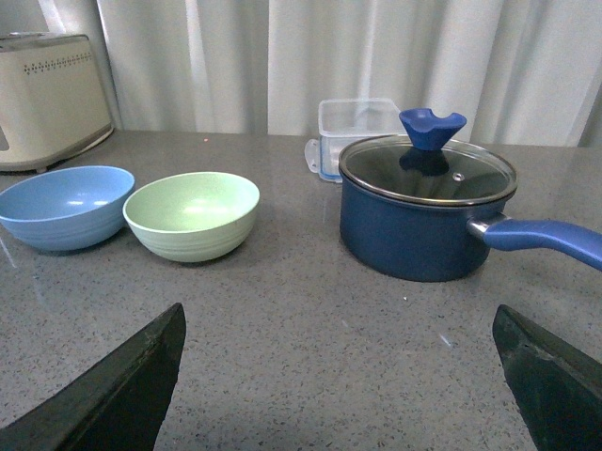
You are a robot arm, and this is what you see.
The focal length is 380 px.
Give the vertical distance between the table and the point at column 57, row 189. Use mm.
It's 40 mm up.

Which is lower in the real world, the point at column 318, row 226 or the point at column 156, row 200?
The point at column 318, row 226 is lower.

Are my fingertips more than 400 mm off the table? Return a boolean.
false

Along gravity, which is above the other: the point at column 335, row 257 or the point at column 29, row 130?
It's the point at column 29, row 130.

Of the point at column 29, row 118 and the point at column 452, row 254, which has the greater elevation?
The point at column 29, row 118 is higher.

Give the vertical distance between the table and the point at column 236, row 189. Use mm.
Its height is 46 mm.

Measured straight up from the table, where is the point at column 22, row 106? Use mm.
Its height is 105 mm.

